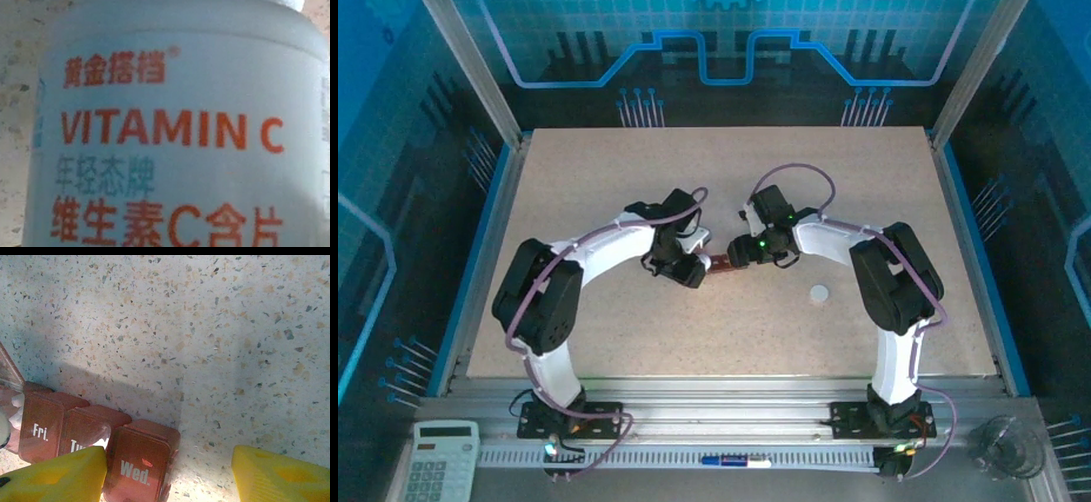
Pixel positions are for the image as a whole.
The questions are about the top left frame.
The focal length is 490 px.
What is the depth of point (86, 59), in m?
0.058
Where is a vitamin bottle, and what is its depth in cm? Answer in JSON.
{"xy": [181, 154], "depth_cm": 5.2}
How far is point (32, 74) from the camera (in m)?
0.119
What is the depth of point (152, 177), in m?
0.052
